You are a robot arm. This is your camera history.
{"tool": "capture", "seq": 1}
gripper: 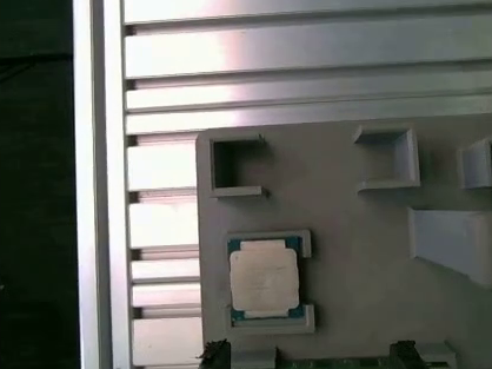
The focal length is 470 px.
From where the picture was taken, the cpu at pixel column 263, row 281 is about 297 millimeters away.
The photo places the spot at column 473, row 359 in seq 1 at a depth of 297 millimeters.
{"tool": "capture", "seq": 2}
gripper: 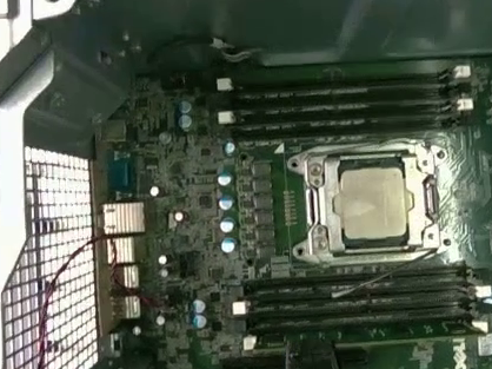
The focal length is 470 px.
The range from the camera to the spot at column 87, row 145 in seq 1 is 337 millimeters.
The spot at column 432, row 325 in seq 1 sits 300 millimeters from the camera.
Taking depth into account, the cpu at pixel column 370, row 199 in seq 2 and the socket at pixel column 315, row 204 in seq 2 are 34 millimeters apart.
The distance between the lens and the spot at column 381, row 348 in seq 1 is 303 millimeters.
